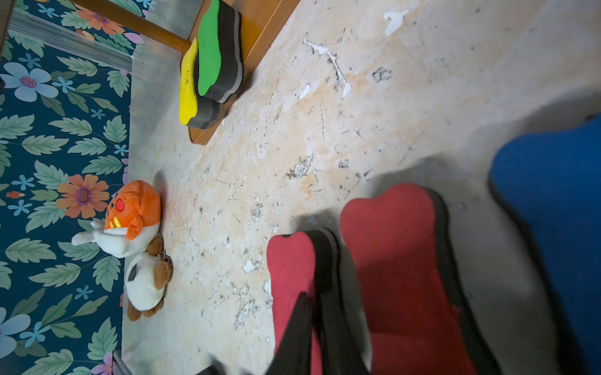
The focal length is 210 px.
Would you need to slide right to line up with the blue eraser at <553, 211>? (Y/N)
Y
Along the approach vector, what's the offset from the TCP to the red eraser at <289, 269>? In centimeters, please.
1.1 centimeters
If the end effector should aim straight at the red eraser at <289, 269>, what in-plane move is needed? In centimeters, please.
Left: 1.1 centimeters, up: 0.7 centimeters
